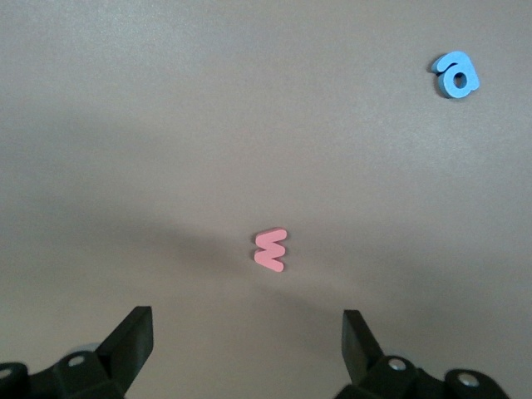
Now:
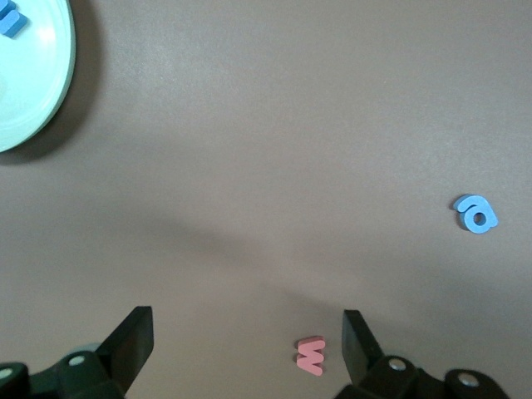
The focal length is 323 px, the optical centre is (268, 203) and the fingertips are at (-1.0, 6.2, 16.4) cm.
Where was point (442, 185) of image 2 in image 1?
[419, 43]
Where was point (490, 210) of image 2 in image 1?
[471, 69]
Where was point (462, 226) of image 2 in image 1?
[442, 92]
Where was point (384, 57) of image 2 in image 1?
out of view
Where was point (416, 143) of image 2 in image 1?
out of view
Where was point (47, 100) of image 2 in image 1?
out of view
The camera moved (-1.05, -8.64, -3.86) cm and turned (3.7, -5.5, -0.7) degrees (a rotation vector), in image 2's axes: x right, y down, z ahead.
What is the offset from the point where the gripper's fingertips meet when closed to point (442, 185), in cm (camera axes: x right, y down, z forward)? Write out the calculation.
In image 1: (419, 43)
Lens distortion: small
With the camera's turn undone = (419, 43) rotated by (-3.7, 5.5, 0.7) degrees = (455, 63)
Parallax in y = 63 − 185 = -122 px
Pixels from centre = 63 − 203 = -140 px
Depth = (focal length × move down − pixels from centre × move ahead) ÷ parallax = (323 × (-8.64) − (-140) × (-3.86)) ÷ (-122) = (-2790.72 − 540.4) ÷ (-122) = -3331.12 ÷ (-122) = 27.3 cm
Right of the camera = (x − centre x) × depth ÷ focal length = (442 − 268) × 27.3 ÷ 323 = 14.7 cm
Down from the camera = (y − centre y) × depth ÷ focal length = (185 − 203) × 27.3 ÷ 323 = -1.5 cm
From the fingertips = (right, down, depth) − fingertips = (14.7, -1.5, 27.3) − (-1.0, 6.2, 16.4) = (15.7, -7.7, 10.9) cm
Would the fingertips close on that exact spot? no
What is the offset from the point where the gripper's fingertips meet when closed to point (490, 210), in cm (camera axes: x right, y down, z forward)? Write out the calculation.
In image 1: (471, 69)
Lens distortion: small
With the camera's turn undone = (471, 69) rotated by (-3.7, 5.5, 0.7) degrees = (513, 87)
Parallax in y = 87 − 210 = -123 px
Pixels from centre = 87 − 203 = -116 px
Depth = (focal length × move down − pixels from centre × move ahead) ÷ parallax = (323 × (-8.64) − (-116) × (-3.86)) ÷ (-123) = (-2790.72 − 447.76) ÷ (-123) = -3238.48 ÷ (-123) = 26.3 cm
Right of the camera = (x − centre x) × depth ÷ focal length = (490 − 268) × 26.3 ÷ 323 = 18.1 cm
Down from the camera = (y − centre y) × depth ÷ focal length = (210 − 203) × 26.3 ÷ 323 = 0.6 cm
From the fingertips = (right, down, depth) − fingertips = (18.1, 0.6, 26.3) − (-1.0, 6.2, 16.4) = (19.1, -5.6, 9.9) cm
Would the fingertips close on that exact spot? no
